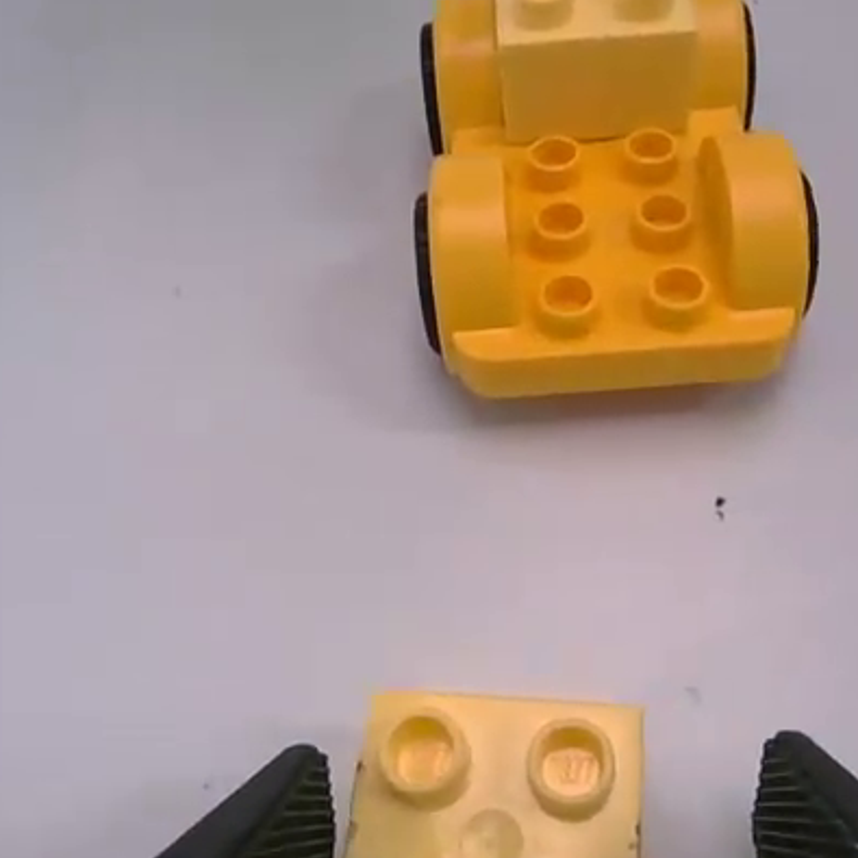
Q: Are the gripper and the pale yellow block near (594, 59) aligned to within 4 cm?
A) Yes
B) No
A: B)
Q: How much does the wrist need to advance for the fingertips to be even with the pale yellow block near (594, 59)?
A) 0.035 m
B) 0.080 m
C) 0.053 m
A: B)
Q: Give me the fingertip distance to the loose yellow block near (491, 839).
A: 0.009 m
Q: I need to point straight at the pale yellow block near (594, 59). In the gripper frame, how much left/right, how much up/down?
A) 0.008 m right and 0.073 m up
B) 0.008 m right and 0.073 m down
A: A)
